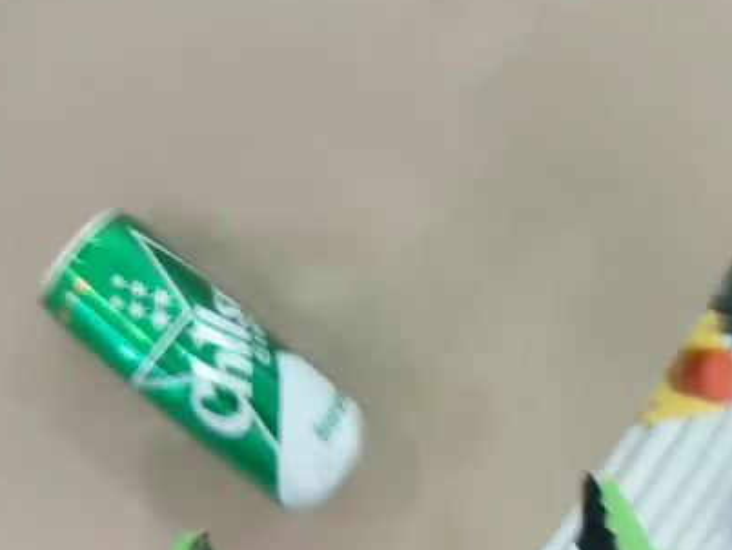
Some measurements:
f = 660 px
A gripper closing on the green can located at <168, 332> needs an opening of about 4.8 cm.
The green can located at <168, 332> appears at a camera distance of 23.5 cm.
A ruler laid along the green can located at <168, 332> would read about 13.8 cm.
